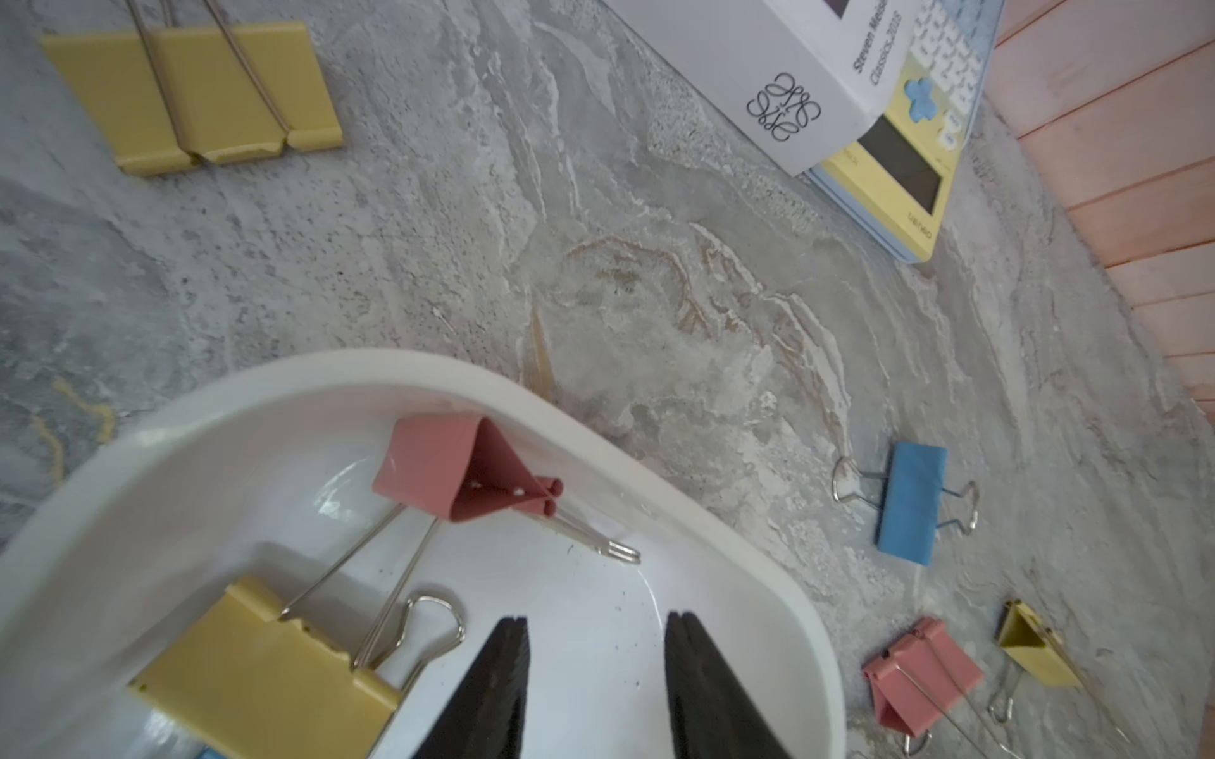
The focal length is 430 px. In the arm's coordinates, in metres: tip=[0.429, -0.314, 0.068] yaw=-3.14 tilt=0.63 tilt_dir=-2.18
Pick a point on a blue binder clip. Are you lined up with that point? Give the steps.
Blue binder clip: pixel (909, 528)
Spot straight below the gripper: (541, 560)
Gap right in the picture ≈ 0.165 m
Gap up in the picture ≈ -0.004 m
Picture right, in the arm's axes = (cos(yaw), sin(yaw)) = (cos(-3.14), sin(-3.14)) = (-1.000, -0.002)
Picture up, in the arm's axes = (-sin(yaw), cos(yaw)) = (0.002, -1.000)
Move = gap right · picture right + gap up · picture up = 0.165 · (-1.000, -0.002) + (-0.004) · (0.002, -1.000) = (-0.165, 0.004) m
New position = tip + move = (0.429, -0.314) + (-0.165, 0.004) = (0.264, -0.310) m
Distance to move = √((-0.165)² + 0.004²) = 0.165 m
Lined up (within 0.02 m)? 0.165 ≥ 0.02, so no
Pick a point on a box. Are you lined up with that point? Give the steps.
Box: pixel (795, 67)
Spot straight below the gripper: (541, 560)
Gap right in the picture ≈ 0.076 m
Gap up in the picture ≈ 0.152 m
Picture right, in the arm's axes = (cos(yaw), sin(yaw)) = (cos(-3.14), sin(-3.14)) = (-1.000, -0.002)
Picture up, in the arm's axes = (-sin(yaw), cos(yaw)) = (0.002, -1.000)
Move = gap right · picture right + gap up · picture up = 0.076 · (-1.000, -0.002) + 0.152 · (0.002, -1.000) = (-0.076, -0.152) m
New position = tip + move = (0.429, -0.314) + (-0.076, -0.152) = (0.353, -0.466) m
Distance to move = √((-0.076)² + (-0.152)²) = 0.170 m
Lined up (within 0.02 m)? 0.170 ≥ 0.02, so no
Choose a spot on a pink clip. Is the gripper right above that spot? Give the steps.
Pink clip: pixel (917, 660)
Spot straight below the gripper: (541, 560)
Gap right in the picture ≈ 0.176 m
Gap up in the picture ≈ -0.062 m
Picture right, in the arm's axes = (cos(yaw), sin(yaw)) = (cos(-3.14), sin(-3.14)) = (-1.000, -0.002)
Picture up, in the arm's axes = (-sin(yaw), cos(yaw)) = (0.002, -1.000)
Move = gap right · picture right + gap up · picture up = 0.176 · (-1.000, -0.002) + (-0.062) · (0.002, -1.000) = (-0.176, 0.062) m
New position = tip + move = (0.429, -0.314) + (-0.176, 0.062) = (0.253, -0.252) m
Distance to move = √((-0.176)² + 0.062²) = 0.187 m
Lined up (within 0.02 m)? 0.187 ≥ 0.02, so no
